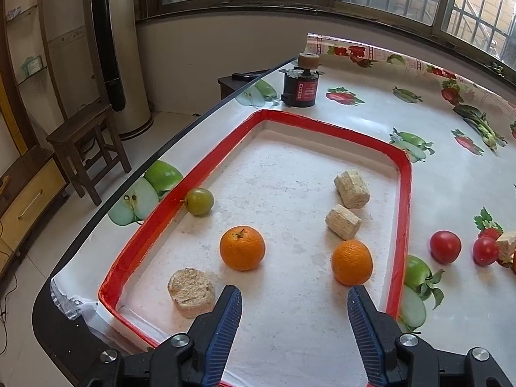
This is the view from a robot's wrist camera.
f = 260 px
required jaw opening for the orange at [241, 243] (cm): 3.5
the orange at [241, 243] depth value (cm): 18.5
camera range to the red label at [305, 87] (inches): 14.6
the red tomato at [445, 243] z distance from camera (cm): 21.4
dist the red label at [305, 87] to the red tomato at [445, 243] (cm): 31.6
